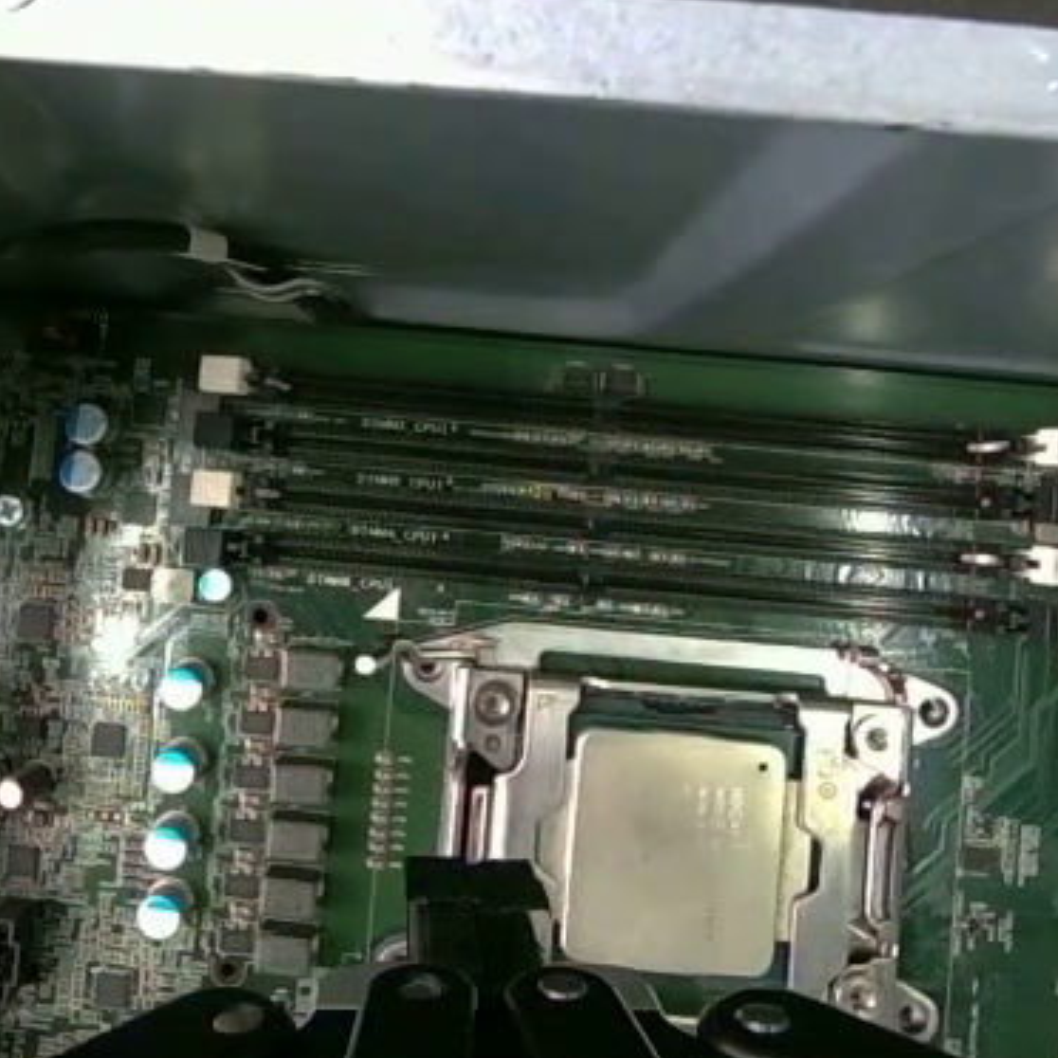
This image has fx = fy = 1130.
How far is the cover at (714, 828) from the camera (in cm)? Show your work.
Real size ≈ 8.2 cm
Edges: (442, 809), (899, 842)
Size in pixels = √((899 − 442)² + (842 − 809)²) = 458 px
Distance = focal length × real size ÷ size in pixels = 1130 × 8.2 ÷ 458 = 20.2 cm
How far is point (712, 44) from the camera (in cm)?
6.6
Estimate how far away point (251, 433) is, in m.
0.20
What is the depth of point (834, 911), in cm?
20.0
